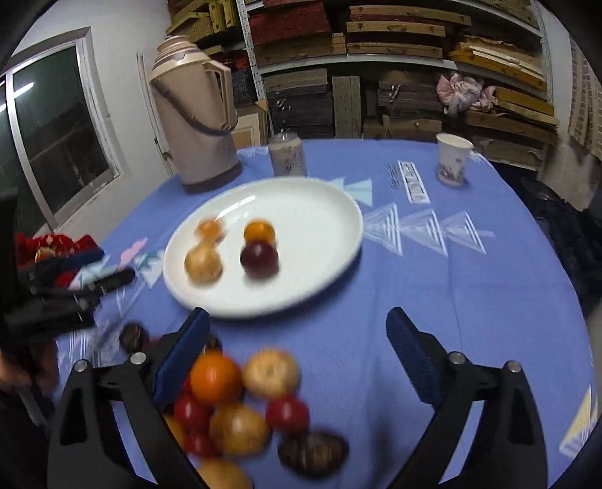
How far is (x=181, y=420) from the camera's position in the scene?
0.12 m

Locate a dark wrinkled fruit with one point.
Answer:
[312,453]

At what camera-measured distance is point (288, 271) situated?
0.832 feet

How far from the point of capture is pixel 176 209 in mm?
449

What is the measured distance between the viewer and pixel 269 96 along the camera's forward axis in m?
1.19

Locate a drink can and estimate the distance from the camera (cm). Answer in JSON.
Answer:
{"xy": [287, 154], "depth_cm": 39.1}

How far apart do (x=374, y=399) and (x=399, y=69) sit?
1.43m

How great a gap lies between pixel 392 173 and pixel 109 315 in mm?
548

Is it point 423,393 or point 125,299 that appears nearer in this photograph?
point 423,393

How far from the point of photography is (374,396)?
0.480 ft

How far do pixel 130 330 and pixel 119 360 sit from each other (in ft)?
0.16

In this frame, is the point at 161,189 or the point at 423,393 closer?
the point at 423,393

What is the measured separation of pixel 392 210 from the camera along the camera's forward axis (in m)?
0.32

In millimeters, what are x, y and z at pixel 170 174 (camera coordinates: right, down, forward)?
(-901, -517, 1405)

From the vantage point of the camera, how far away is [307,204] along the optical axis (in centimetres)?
34.1

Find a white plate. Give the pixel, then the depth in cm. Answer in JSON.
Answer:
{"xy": [323, 210], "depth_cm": 32.2}

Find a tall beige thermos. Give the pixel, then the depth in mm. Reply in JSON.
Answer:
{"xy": [199, 120], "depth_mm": 385}

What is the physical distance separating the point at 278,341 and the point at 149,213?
0.46 meters

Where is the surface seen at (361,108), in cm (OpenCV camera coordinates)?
(37.5, -81.2, 114.1)

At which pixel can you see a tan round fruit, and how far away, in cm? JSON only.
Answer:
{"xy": [203, 265], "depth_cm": 23.7}

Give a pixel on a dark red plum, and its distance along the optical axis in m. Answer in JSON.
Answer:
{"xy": [260, 259], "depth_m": 0.230}

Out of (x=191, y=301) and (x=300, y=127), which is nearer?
(x=191, y=301)

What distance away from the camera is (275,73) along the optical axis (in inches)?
42.92
